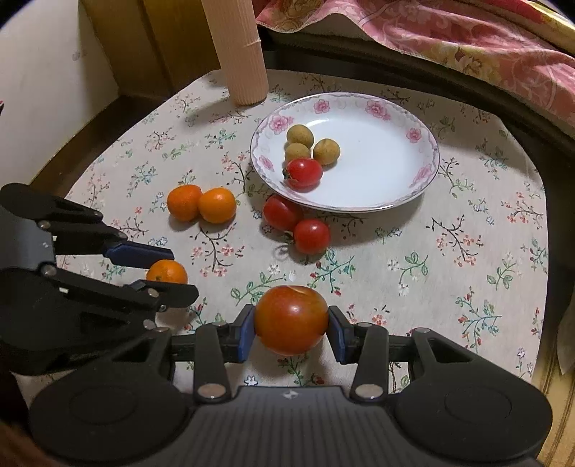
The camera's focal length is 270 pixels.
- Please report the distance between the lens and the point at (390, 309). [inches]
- Roughly 7.3 in.
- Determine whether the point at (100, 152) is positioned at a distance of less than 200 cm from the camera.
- Yes.
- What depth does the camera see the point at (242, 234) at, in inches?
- Roughly 9.3 in.
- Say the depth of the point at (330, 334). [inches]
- Roughly 4.8 in.
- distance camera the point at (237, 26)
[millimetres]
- Roughly 228 mm.
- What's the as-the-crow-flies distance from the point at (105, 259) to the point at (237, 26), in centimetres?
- Roughly 30.6 cm.
